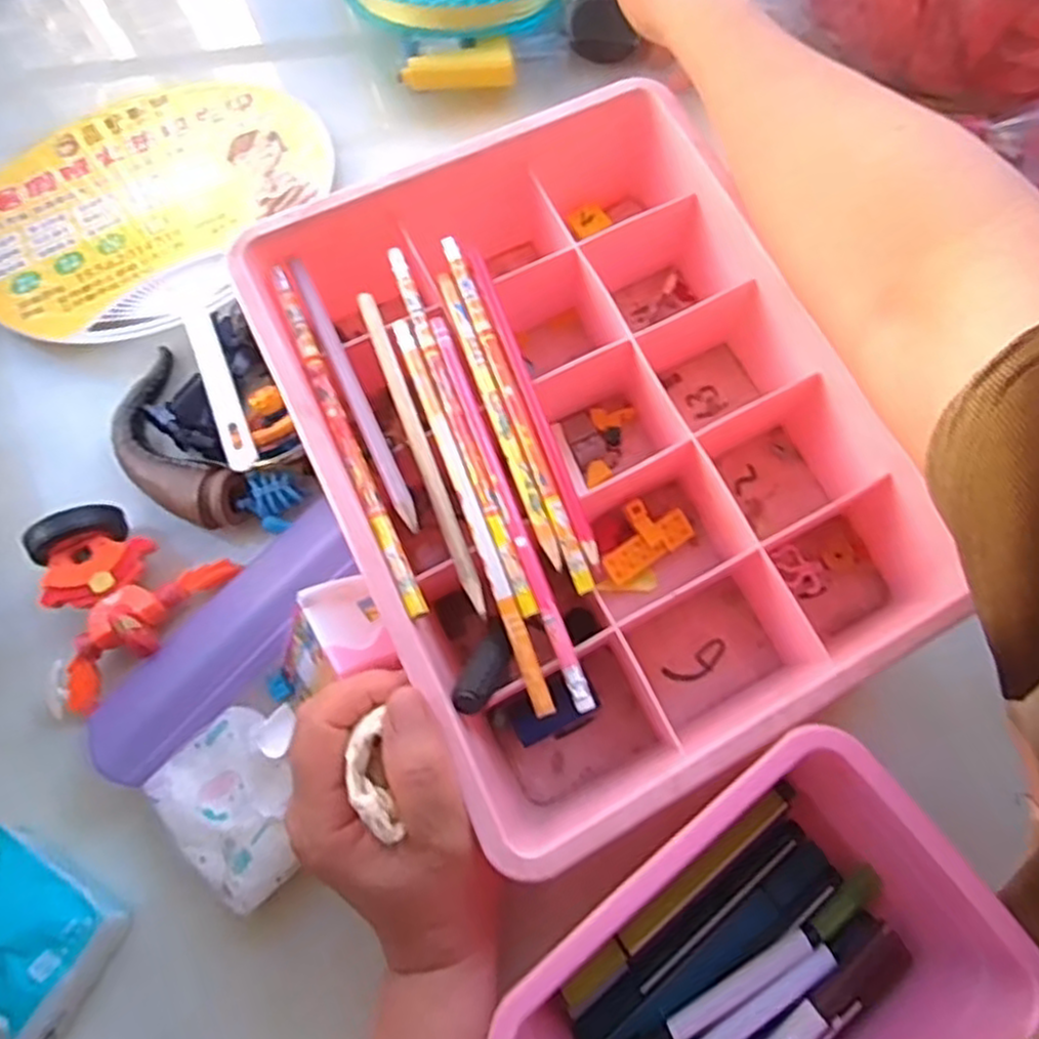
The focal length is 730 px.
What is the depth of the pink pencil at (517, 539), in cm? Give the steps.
Edges: (432, 323), (584, 714)
Actual span across the line of sight ≈ 18.2 cm
Span in the image = √((584 − 432)² + (714 − 323)²) = 420 px
Depth = focal length × actual span ÷ span in the image = 730 × 18.2 ÷ 420 = 31.6 cm
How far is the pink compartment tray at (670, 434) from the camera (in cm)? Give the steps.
Edges: (467, 143), (747, 759)
Actual span across the line of sight ≈ 33.1 cm
Span in the image = √((747 − 467)² + (759 − 143)²) = 677 px
Depth = focal length × actual span ÷ span in the image = 730 × 33.1 ÷ 677 = 35.7 cm
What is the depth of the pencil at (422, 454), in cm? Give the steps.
Edges: (362, 293), (485, 616)
Actual span across the line of sight ≈ 15.3 cm
Span in the image = √((485 − 362)² + (616 − 293)²) = 346 px
Depth = focal length × actual span ÷ span in the image = 730 × 15.3 ÷ 346 = 32.3 cm
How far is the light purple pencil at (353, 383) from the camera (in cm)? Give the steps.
Edges: (292, 260), (418, 531)
Actual span across the line of sight ≈ 13.4 cm
Span in the image = √((418 − 292)² + (531 − 260)²) = 299 px
Depth = focal length × actual span ÷ span in the image = 730 × 13.4 ÷ 299 = 32.7 cm
